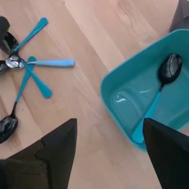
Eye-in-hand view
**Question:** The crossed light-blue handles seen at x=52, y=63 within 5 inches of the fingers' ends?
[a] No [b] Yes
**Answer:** [a]

